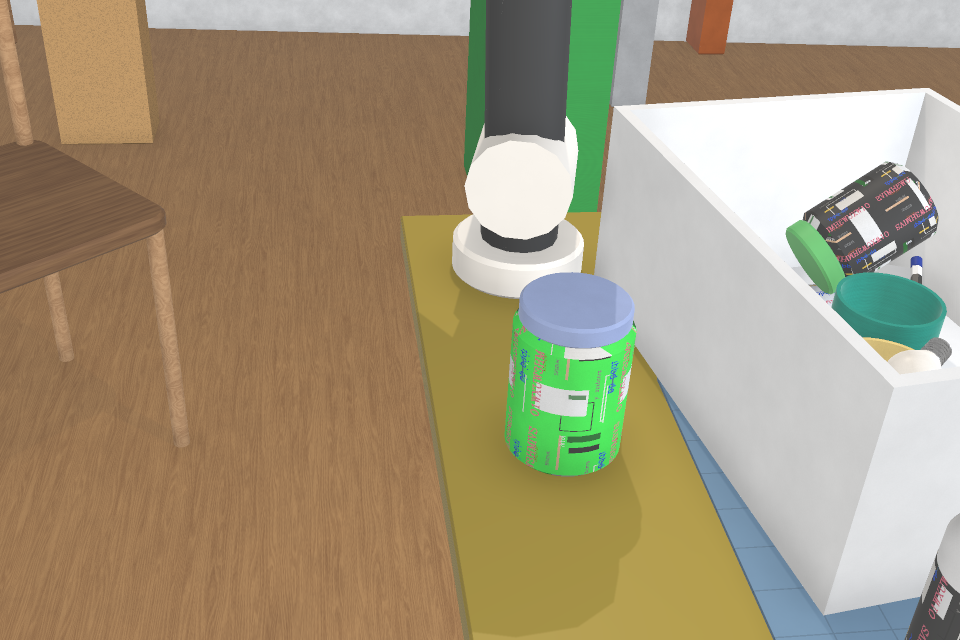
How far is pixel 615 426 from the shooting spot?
2.427ft

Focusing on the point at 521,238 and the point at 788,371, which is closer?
the point at 788,371

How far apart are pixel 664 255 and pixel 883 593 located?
29.0cm

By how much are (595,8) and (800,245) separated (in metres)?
1.355

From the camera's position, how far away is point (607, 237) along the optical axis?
92.7cm

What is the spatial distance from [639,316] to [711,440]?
14.2cm

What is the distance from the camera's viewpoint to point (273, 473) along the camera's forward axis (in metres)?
1.875

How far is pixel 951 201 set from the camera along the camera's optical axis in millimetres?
928

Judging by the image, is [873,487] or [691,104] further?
[691,104]

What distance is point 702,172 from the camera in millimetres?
928

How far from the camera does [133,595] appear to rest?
5.334 feet

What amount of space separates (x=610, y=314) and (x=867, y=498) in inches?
7.68

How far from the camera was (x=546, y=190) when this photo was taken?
899mm

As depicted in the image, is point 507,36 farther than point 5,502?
No

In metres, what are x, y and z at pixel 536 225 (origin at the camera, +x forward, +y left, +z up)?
(0.918, -0.048, 0.081)

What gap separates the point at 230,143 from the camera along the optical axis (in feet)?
10.040

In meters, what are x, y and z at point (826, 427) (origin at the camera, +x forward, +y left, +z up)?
(0.625, -0.201, -0.062)
